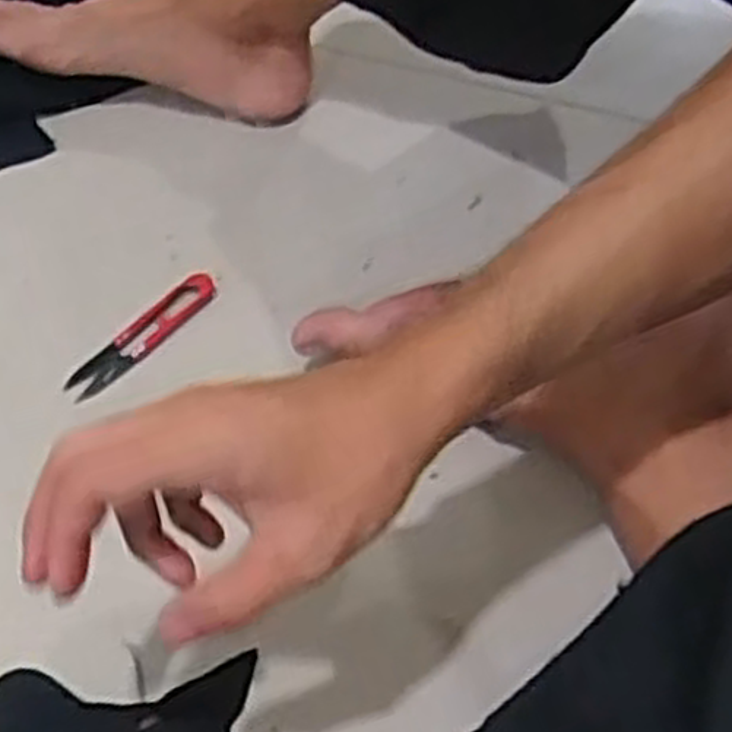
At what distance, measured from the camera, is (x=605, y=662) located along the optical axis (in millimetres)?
493

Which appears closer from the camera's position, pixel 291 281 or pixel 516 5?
pixel 516 5

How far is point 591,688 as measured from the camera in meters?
0.49

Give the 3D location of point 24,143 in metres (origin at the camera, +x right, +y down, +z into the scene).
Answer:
(-0.236, -0.153, 0.757)

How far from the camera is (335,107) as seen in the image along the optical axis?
2.531 feet

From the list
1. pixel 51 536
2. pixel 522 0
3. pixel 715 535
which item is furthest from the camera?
pixel 522 0

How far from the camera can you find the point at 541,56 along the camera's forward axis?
0.62 meters

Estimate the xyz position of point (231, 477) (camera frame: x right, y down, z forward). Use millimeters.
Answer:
(-46, 38, 389)

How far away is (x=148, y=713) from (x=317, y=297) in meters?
0.31

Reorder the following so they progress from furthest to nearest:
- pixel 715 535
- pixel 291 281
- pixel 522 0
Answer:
pixel 291 281 > pixel 522 0 > pixel 715 535

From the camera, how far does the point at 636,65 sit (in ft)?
2.49

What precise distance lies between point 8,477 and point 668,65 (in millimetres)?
495

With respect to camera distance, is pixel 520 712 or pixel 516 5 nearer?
pixel 520 712

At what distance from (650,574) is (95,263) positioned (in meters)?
0.38

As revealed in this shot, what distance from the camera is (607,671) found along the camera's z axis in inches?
19.29

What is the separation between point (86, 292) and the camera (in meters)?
0.69

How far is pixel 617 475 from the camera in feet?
1.84

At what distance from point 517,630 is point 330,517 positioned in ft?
0.60

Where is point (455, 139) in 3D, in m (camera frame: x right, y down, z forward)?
(0.060, -0.153, 0.757)

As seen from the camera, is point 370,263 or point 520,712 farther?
point 370,263

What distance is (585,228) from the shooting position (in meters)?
0.42

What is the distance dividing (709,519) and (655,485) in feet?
0.11

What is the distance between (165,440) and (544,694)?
0.688 ft
